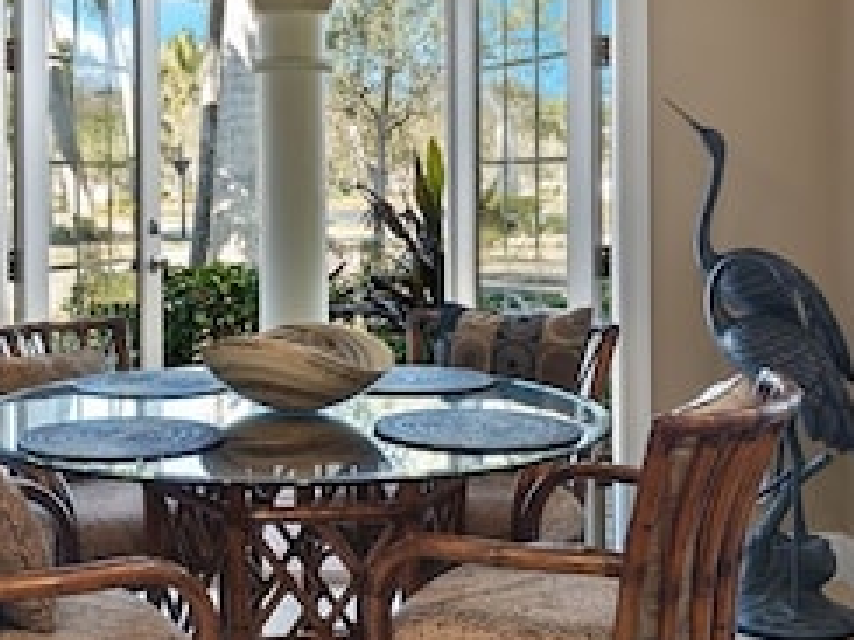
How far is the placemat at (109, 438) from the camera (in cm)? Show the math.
Endpoints: (19, 439), (224, 438)
Physical size ~ 36.5 cm
Apparent size = sqrt((224 - 19)**2 + (439 - 438)**2) = 205 px
Focal length ~ 1270 px
Distance = focal length * physical size / apparent size = 1270 * 36.5 / 205 = 226.1 cm
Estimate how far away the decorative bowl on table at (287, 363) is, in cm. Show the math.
Endpoints: (211, 373), (394, 357)
Physical size ~ 34.7 cm
Apparent size = sqrt((394 - 211)**2 + (373 - 357)**2) = 184 px
Distance = focal length * physical size / apparent size = 1270 * 34.7 / 184 = 239.5 cm
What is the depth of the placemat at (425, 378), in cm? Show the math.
Endpoints: (376, 380), (496, 380)
Physical size ~ 26.5 cm
Apparent size = 496 - 376 = 120 px
Distance = focal length * physical size / apparent size = 1270 * 26.5 / 120 = 280.5 cm
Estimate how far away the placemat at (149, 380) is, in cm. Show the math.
Endpoints: (74, 388), (219, 380)
Physical size ~ 32.3 cm
Apparent size = sqrt((219 - 74)**2 + (388 - 380)**2) = 145 px
Distance = focal length * physical size / apparent size = 1270 * 32.3 / 145 = 282.9 cm
